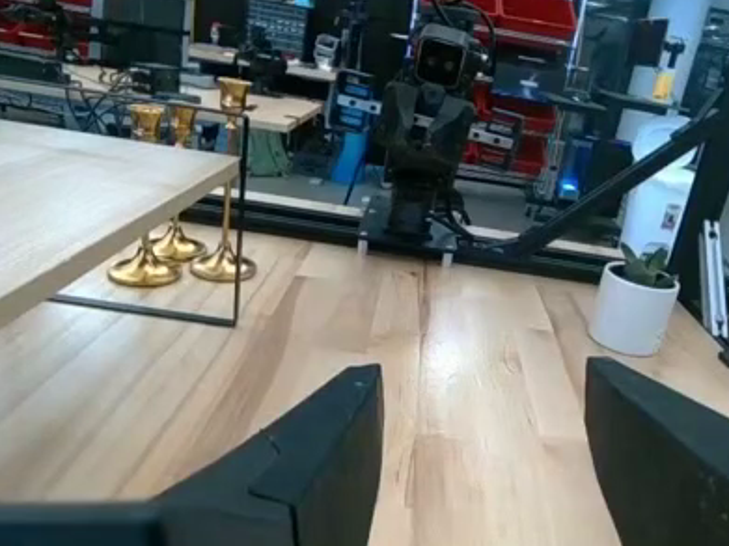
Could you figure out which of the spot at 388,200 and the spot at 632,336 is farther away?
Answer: spot at 388,200
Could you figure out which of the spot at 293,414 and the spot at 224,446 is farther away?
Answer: spot at 224,446
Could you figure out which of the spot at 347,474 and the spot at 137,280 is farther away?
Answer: spot at 137,280
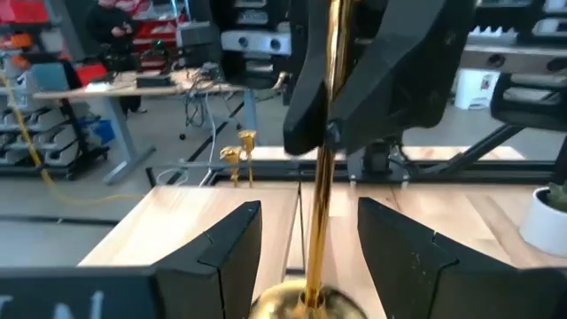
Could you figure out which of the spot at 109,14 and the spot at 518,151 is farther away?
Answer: spot at 109,14
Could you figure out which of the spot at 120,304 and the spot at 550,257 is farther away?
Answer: spot at 550,257
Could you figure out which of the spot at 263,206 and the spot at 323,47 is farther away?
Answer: spot at 263,206
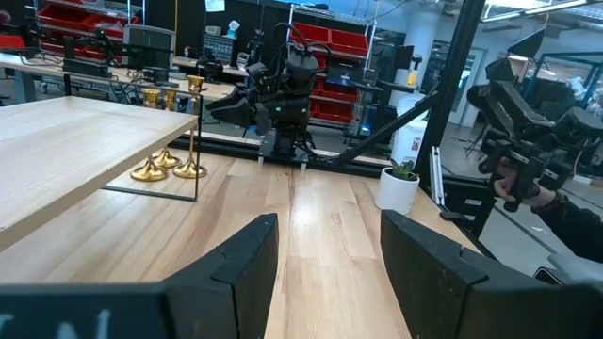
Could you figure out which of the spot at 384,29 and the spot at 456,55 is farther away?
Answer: spot at 384,29
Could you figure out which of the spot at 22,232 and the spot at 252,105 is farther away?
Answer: spot at 252,105
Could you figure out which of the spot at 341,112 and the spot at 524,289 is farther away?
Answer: spot at 341,112
